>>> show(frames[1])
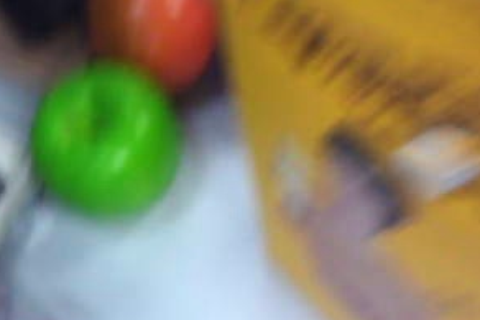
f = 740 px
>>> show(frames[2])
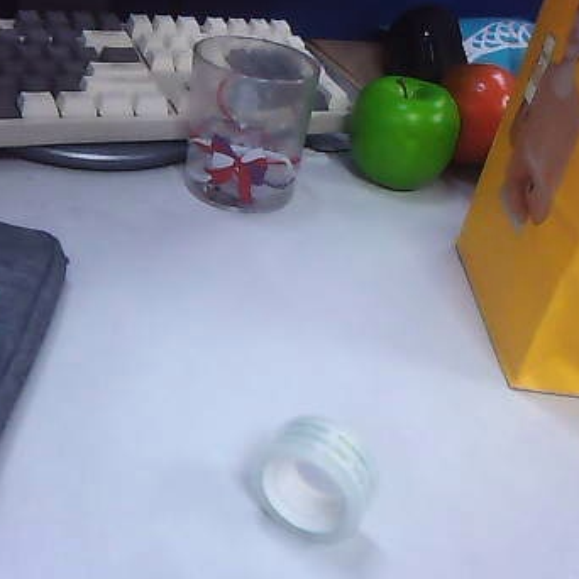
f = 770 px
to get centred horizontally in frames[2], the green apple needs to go left.
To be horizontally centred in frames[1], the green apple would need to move right.
